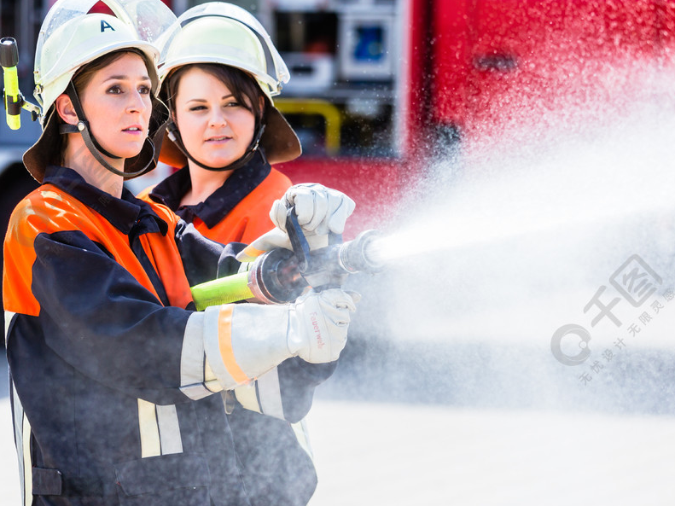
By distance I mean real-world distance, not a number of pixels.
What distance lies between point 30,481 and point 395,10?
989 cm

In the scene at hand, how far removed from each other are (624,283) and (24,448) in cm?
482

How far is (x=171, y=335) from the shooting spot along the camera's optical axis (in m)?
3.26

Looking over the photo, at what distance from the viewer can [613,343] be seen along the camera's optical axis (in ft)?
29.2

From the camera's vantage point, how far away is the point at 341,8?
1402cm

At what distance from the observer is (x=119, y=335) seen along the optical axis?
3248 mm

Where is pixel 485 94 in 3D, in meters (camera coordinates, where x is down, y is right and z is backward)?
(-0.81, 0.75, -11.41)

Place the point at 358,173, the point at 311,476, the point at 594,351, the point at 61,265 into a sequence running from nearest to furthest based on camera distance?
the point at 61,265 → the point at 311,476 → the point at 594,351 → the point at 358,173

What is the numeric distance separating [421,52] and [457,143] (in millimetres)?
3315

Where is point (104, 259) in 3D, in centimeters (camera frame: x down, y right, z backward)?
(1, -35, -334)

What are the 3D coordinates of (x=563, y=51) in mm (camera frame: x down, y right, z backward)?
(-1031, 1157, -11471)

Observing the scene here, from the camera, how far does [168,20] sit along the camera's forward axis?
4.61 meters

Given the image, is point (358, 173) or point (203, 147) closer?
point (203, 147)

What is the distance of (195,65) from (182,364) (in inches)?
58.9

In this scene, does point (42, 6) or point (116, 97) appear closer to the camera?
point (116, 97)

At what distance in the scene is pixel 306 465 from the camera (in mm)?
4276

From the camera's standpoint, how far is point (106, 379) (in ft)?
10.9

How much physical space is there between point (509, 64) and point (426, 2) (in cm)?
151

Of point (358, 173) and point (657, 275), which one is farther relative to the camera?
point (358, 173)

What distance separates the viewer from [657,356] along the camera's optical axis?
35.6ft

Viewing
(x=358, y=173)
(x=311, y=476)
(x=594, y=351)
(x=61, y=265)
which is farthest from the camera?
(x=358, y=173)

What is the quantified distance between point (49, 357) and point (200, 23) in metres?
1.37

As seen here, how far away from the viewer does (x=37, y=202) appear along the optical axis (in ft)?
11.5
